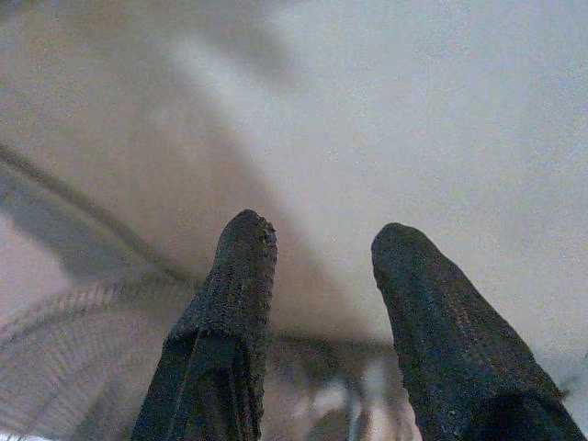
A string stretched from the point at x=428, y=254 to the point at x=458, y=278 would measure 0.9 centimetres.
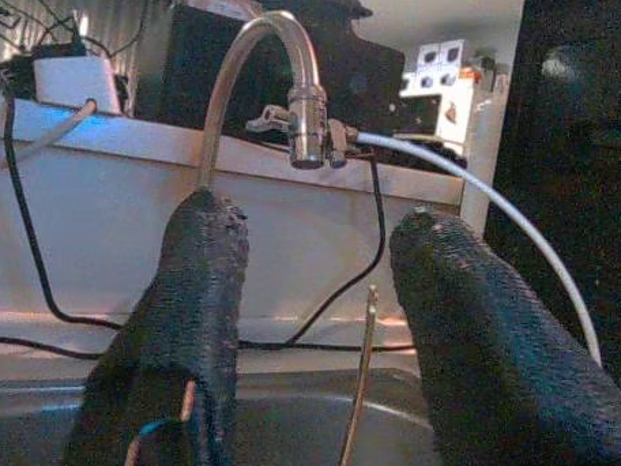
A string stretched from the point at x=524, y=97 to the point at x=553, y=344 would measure 58.2 centimetres.
